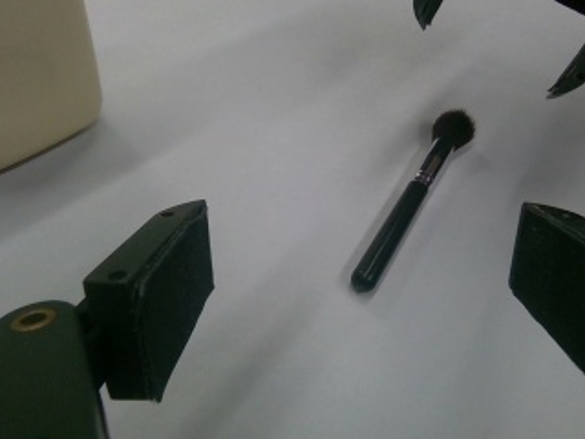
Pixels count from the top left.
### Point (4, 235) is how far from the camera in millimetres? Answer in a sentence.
As far as I can tell, point (4, 235) is 166 millimetres from the camera.

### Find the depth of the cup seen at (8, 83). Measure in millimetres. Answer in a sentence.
The distance from the camera to the cup seen at (8, 83) comes out to 155 millimetres.

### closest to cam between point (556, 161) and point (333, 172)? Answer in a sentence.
The nearer to the camera, of point (556, 161) and point (333, 172), is point (333, 172).

